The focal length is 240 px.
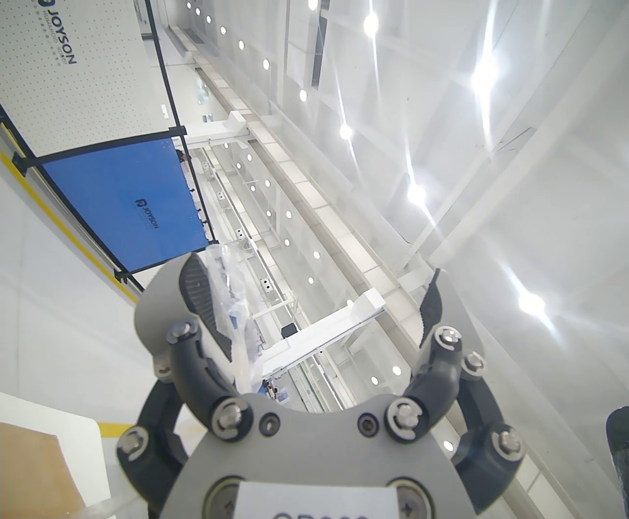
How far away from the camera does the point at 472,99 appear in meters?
5.562

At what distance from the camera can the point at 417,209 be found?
7780mm

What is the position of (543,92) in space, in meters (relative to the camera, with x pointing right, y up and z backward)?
(4.665, 3.524, -4.449)

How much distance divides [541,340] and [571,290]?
154.9 cm

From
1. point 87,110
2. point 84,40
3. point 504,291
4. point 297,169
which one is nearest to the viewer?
point 84,40

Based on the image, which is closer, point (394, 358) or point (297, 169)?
point (394, 358)

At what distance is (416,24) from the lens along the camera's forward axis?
578.5 cm

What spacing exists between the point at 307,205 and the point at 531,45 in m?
8.103

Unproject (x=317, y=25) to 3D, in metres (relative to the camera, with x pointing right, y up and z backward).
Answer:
(-0.174, 8.318, -7.906)

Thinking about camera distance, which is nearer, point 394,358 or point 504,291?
point 504,291

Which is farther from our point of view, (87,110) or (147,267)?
(147,267)

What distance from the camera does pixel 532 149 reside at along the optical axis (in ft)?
15.842

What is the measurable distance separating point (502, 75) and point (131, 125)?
7.119m

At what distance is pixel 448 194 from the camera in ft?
22.534

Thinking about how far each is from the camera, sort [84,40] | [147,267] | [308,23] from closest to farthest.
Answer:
[84,40] → [147,267] → [308,23]

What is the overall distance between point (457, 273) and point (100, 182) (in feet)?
26.271

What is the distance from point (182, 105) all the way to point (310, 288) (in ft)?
37.292

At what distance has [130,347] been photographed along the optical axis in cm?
217.5

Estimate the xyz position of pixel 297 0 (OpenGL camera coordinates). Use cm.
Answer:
(-93.9, 947.4, -795.8)

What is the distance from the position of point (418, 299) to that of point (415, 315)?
70.6cm

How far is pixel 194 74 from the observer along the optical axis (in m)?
12.106

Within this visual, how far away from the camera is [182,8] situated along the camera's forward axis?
462.58 inches

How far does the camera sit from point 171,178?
6.830ft
